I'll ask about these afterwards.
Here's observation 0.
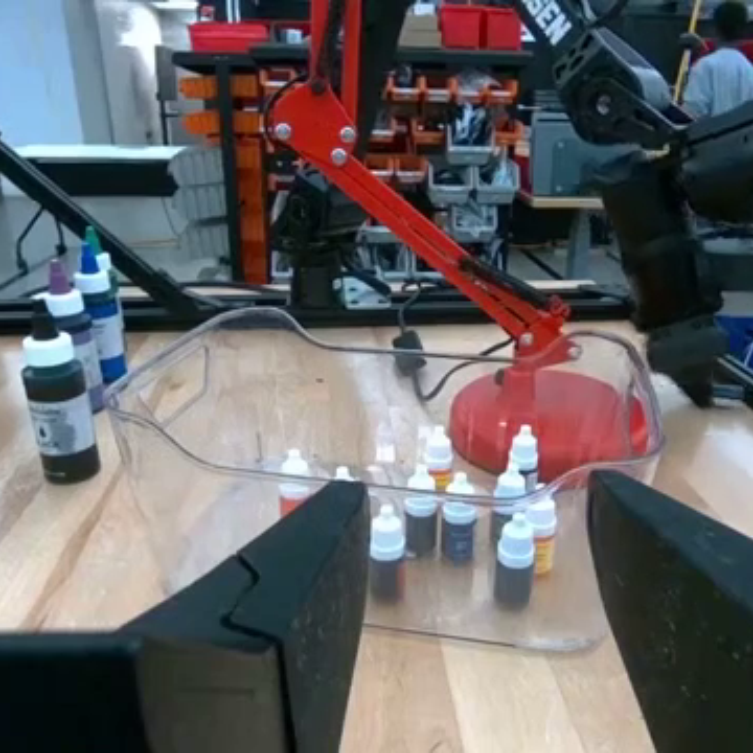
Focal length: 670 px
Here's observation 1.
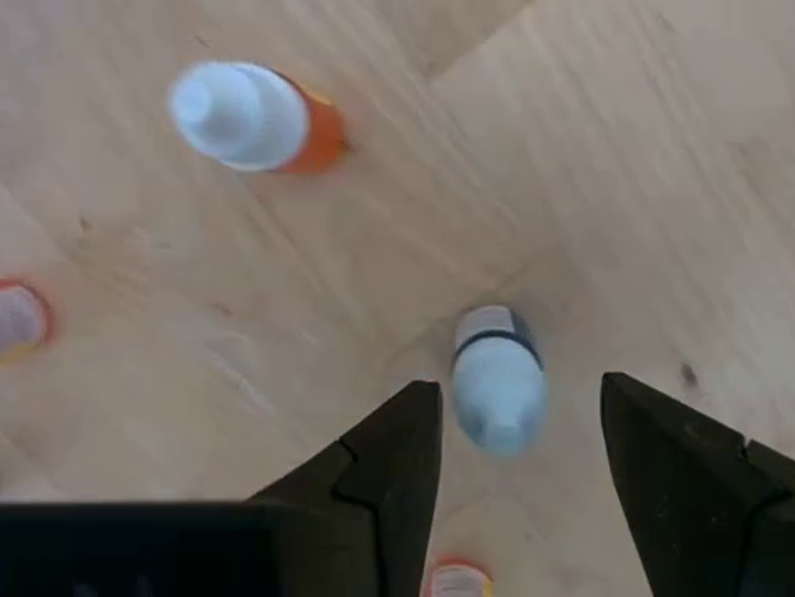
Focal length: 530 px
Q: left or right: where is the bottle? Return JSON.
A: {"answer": "left"}
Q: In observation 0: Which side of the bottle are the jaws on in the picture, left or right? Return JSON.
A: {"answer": "right"}
